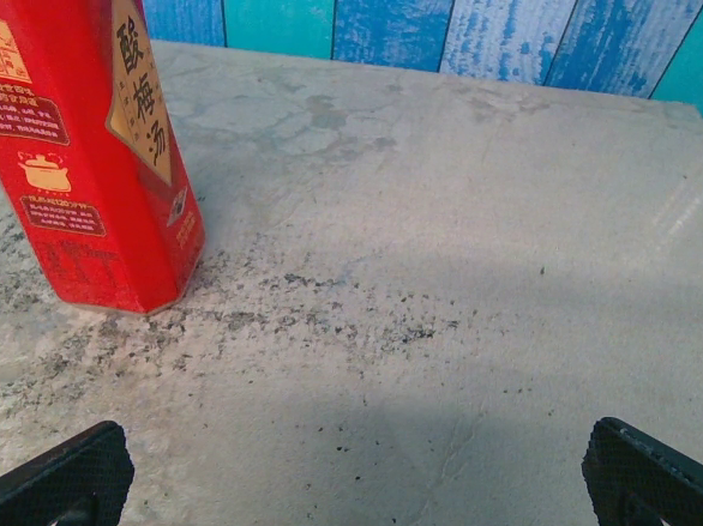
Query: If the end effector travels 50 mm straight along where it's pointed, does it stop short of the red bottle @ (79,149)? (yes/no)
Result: yes
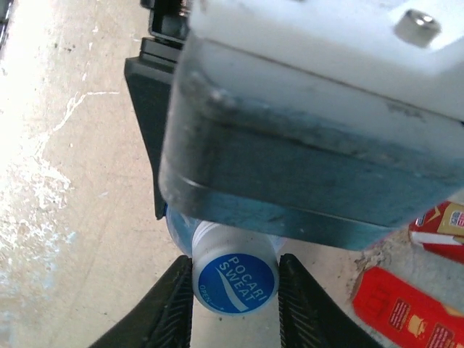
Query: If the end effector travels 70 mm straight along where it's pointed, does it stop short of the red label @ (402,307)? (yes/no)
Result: yes
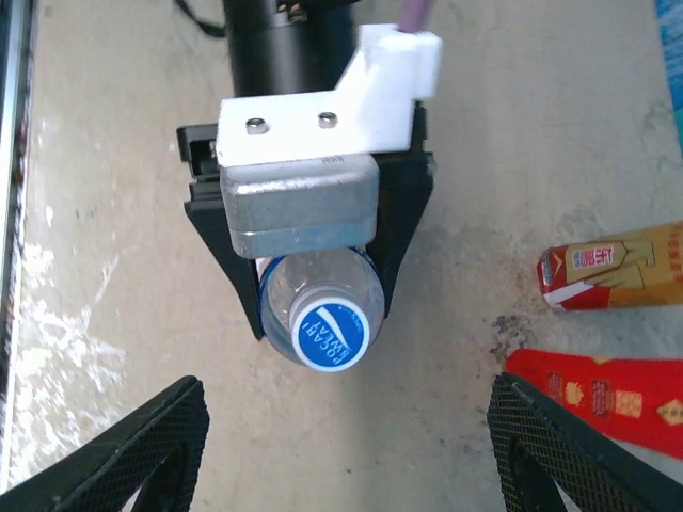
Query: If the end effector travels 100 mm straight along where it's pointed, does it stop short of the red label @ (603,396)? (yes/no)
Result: yes
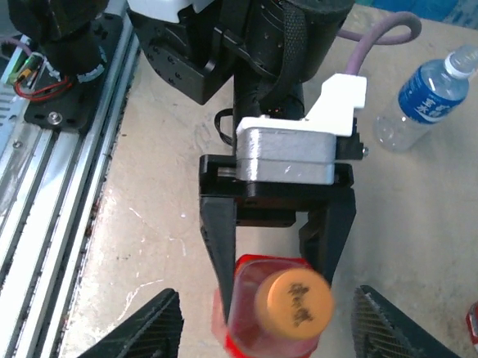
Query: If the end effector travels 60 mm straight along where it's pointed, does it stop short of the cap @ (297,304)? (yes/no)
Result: no
